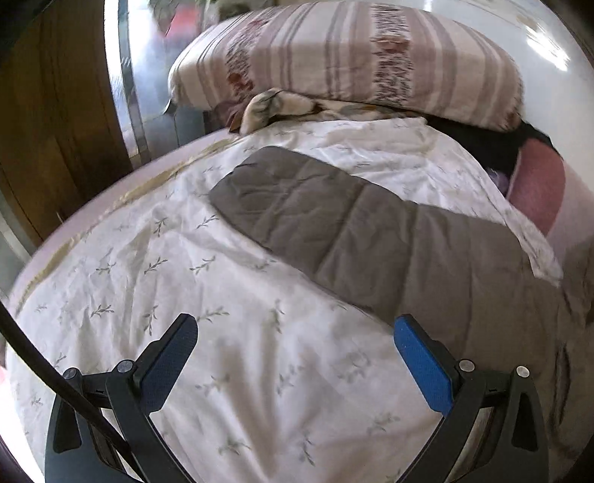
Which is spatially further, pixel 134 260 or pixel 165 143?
pixel 165 143

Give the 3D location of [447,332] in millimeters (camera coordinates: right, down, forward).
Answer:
(124, 73, 152)

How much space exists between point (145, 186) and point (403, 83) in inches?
17.14

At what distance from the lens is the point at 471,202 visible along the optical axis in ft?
0.981

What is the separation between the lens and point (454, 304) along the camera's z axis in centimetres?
16.6

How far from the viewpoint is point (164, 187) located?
0.897 ft

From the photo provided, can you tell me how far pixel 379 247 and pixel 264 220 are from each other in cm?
11.5

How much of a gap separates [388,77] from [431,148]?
15.1 cm

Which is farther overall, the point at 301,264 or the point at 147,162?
the point at 147,162

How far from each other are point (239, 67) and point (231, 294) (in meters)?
0.417

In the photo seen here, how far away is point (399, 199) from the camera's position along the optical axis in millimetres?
265

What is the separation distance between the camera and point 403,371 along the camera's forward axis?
0.492 ft

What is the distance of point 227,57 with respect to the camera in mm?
338

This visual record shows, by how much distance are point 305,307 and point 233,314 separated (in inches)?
2.37

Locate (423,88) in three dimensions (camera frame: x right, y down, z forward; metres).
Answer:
(0.214, -0.262, 0.290)

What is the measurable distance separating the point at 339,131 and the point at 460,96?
237 millimetres

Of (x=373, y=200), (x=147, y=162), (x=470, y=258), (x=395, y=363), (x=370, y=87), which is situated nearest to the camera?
(x=395, y=363)

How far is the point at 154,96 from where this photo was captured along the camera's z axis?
1.644 feet

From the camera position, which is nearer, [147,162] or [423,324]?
[423,324]

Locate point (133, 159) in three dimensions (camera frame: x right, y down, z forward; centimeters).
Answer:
(-49.6, -25.4, 55.2)

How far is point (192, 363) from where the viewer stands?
0.149 metres

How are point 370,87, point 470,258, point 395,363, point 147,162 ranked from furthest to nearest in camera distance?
point 147,162 > point 370,87 > point 470,258 > point 395,363

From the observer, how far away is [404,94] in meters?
0.315
